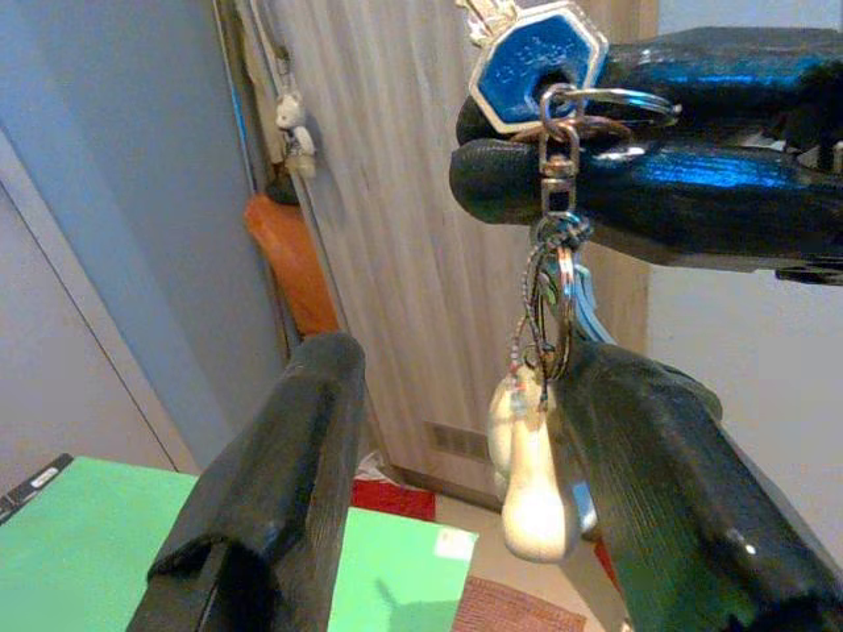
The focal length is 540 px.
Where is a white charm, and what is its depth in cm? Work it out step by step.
Position in the image: (540, 507)
Opposite edges: (516, 386), (547, 561)
Size in the image = √((547 − 516)² + (561 − 386)²) = 178 px
Physical size ≈ 3.1 cm
Distance from the camera = focal length × physical size / size in the image = 540 × 3.1 / 178 = 9.4 cm
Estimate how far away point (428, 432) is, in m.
1.018
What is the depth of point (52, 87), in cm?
81.5
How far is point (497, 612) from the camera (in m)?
0.934
